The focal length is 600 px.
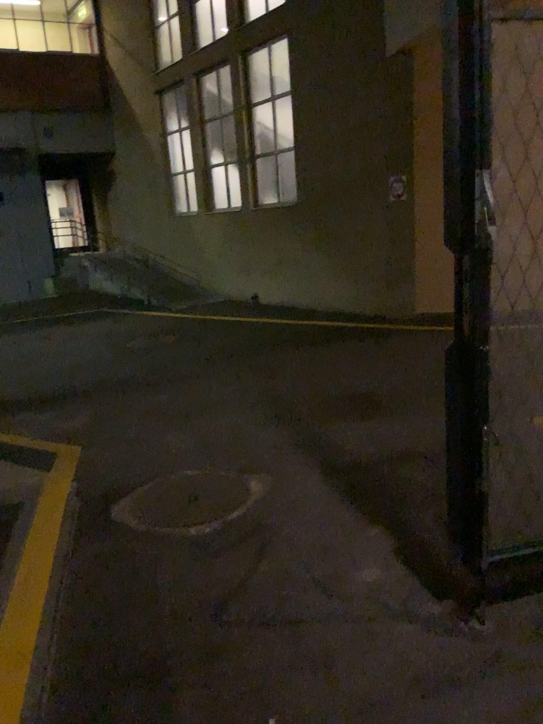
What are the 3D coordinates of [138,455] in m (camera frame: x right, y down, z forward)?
(-0.92, 0.71, 4.21)

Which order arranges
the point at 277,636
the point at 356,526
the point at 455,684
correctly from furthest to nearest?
the point at 356,526 → the point at 277,636 → the point at 455,684

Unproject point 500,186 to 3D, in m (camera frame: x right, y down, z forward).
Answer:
(0.72, -0.52, 1.87)

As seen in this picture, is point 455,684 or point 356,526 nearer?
point 455,684

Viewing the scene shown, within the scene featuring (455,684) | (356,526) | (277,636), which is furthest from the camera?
(356,526)

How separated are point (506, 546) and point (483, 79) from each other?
1.57 meters

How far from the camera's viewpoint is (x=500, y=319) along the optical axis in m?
1.99

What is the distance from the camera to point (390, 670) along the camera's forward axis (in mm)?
1993

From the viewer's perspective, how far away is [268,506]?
10.7ft

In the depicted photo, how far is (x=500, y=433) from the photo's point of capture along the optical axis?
205cm

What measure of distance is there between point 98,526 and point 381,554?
1.48m

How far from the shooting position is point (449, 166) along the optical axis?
1876 millimetres

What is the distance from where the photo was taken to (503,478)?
6.86 feet

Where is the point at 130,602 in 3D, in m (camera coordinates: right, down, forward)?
(-0.58, 1.02, 2.47)

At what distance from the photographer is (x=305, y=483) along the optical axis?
139 inches

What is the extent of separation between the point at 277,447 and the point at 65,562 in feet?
5.65

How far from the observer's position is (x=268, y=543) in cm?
286

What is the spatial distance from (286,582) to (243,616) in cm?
27

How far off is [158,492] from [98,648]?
4.48 ft

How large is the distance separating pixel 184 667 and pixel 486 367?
4.77 ft

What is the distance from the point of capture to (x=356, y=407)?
4.98m

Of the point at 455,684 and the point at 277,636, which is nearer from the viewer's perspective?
the point at 455,684
